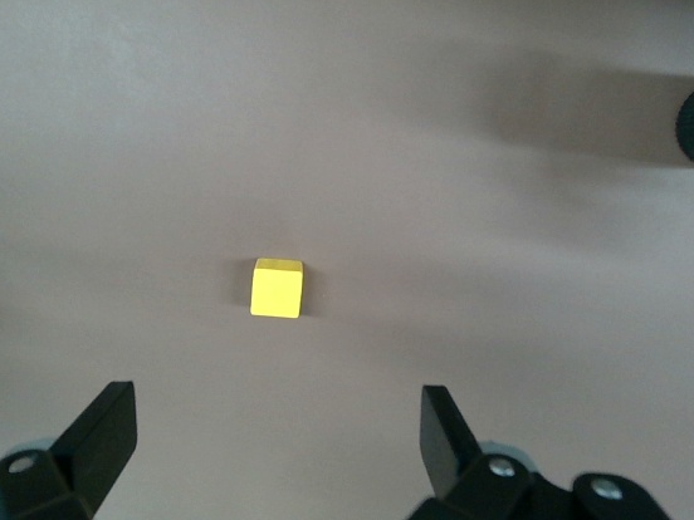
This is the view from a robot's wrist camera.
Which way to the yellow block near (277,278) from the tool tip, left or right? left
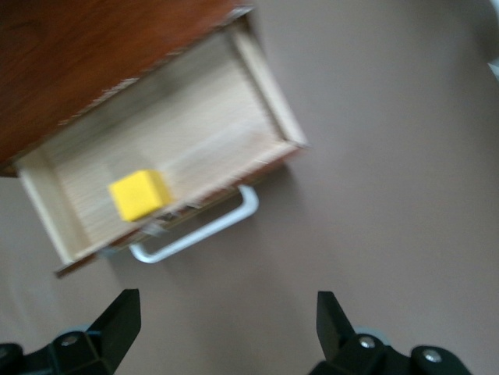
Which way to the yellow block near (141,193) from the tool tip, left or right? left
